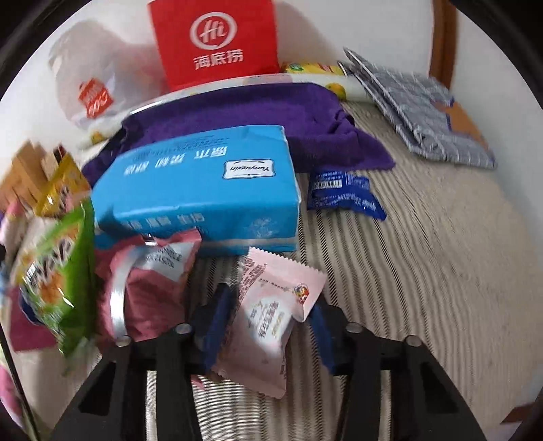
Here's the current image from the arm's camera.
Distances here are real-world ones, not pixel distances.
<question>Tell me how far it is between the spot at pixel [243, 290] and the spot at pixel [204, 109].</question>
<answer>about 32.4 centimetres</answer>
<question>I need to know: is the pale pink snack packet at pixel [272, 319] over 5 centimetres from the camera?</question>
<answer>yes</answer>
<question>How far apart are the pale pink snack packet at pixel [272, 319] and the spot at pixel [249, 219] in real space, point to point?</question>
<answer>about 5.2 centimetres</answer>
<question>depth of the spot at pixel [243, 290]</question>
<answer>about 10.7 centimetres</answer>
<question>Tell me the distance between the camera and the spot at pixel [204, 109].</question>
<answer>about 29.7 centimetres</answer>
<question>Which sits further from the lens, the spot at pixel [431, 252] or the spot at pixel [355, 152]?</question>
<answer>the spot at pixel [355, 152]</answer>
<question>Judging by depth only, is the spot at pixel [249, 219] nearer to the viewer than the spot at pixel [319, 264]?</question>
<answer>yes</answer>
